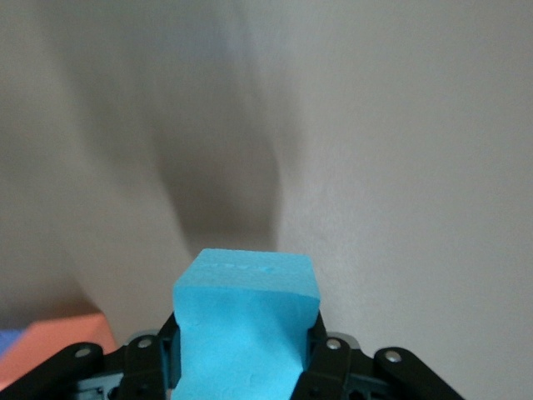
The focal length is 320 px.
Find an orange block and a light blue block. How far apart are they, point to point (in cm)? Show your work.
Orange block: at (45, 337), depth: about 23.8 cm
Light blue block: at (246, 304), depth: about 12.2 cm
Difference across the image: about 17.0 cm
Depth difference = 23.8 - 12.2 = 11.6 cm
Straight-line distance = sqrt(difference across the image^2 + depth difference^2) = sqrt(17.0^2 + 11.6^2) = 20.6 cm
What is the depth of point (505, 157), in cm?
22.1
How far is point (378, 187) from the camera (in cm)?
22.6
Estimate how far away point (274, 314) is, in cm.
12.3
